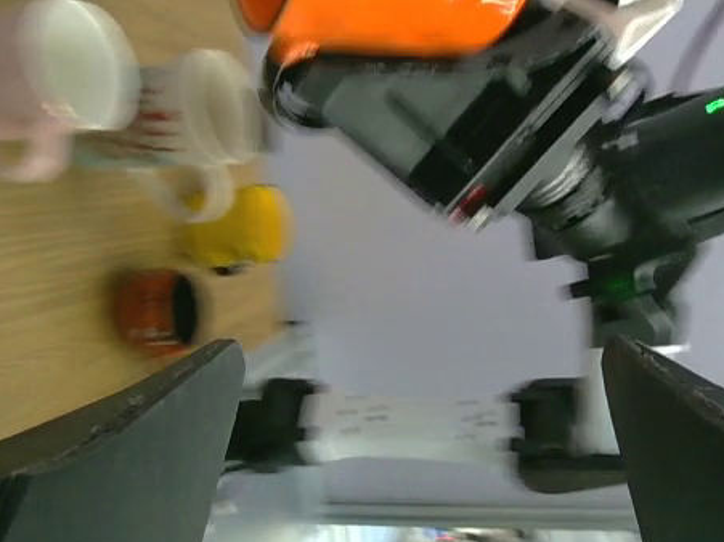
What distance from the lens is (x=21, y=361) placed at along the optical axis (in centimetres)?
49.4

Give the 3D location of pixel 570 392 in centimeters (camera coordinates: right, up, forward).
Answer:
(19.4, -11.3, 56.7)

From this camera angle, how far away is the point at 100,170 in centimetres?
58.7

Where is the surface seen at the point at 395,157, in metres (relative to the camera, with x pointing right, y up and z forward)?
(0.014, 0.048, 0.263)

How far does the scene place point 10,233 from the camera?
492 millimetres

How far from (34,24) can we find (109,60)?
62mm

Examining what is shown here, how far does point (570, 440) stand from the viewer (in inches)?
21.56

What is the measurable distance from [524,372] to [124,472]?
0.843m

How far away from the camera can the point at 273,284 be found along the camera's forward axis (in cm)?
91.1

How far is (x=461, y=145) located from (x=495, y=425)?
15.42 inches

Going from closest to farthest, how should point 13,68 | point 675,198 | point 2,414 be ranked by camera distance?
point 675,198, point 13,68, point 2,414

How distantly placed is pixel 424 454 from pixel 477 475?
33.2 cm

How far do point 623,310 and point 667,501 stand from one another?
0.974 ft

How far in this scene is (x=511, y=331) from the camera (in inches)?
34.73

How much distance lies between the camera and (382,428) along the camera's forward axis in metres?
0.604

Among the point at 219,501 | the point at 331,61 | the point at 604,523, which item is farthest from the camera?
the point at 604,523

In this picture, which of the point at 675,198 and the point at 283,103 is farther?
the point at 675,198

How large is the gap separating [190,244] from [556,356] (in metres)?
0.515

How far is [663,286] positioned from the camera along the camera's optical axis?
0.362m

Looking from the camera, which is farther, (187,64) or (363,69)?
(187,64)

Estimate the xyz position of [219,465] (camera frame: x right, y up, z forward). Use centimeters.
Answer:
(-3.1, -4.2, 13.7)

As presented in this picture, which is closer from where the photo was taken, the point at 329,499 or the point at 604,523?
the point at 604,523

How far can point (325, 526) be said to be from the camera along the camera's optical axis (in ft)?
3.345
